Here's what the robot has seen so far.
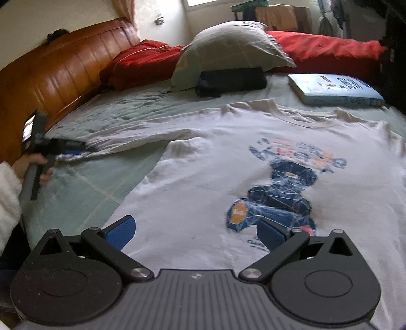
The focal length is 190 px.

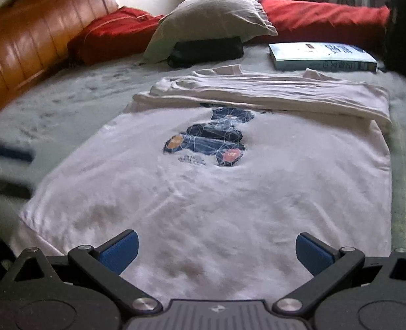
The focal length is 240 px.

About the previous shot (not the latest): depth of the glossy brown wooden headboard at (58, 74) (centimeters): 83
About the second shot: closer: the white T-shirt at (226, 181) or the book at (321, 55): white T-shirt
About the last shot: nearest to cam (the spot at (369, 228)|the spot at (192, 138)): spot at (369, 228)
